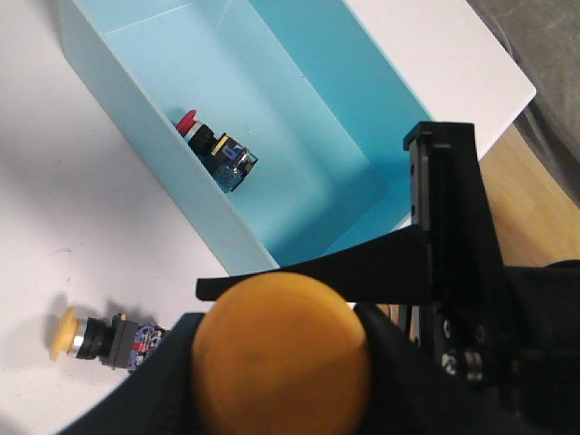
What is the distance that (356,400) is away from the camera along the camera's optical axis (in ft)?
0.289

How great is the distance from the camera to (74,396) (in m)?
0.350

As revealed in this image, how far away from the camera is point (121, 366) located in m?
0.339

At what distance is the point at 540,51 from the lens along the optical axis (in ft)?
3.010

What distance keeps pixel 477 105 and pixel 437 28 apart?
0.414ft

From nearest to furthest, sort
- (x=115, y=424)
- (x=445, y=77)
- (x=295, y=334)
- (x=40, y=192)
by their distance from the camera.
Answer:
(x=115, y=424), (x=295, y=334), (x=40, y=192), (x=445, y=77)

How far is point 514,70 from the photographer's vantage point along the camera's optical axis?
71.7 centimetres

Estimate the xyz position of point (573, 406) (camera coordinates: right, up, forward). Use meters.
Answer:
(0.073, -0.049, 0.121)

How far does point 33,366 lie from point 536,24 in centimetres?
102.5

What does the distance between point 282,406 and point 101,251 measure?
1.099 ft

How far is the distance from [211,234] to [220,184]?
62 millimetres

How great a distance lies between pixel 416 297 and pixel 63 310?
307 mm

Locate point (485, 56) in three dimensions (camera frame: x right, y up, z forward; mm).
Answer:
(299, 245, 694)

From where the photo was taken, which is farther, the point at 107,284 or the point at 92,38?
the point at 107,284

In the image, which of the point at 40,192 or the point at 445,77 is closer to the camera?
the point at 40,192

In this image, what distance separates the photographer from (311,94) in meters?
0.518

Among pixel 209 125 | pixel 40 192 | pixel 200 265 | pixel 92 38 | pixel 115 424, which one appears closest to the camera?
pixel 115 424

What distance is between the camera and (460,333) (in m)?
0.149

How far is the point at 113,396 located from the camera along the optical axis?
7.5 cm

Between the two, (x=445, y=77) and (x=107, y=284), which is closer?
(x=107, y=284)

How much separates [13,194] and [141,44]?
18.2 cm

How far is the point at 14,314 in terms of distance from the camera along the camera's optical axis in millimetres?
346

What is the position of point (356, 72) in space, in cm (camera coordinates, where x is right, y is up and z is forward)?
(7.0, 15.3, 47.8)
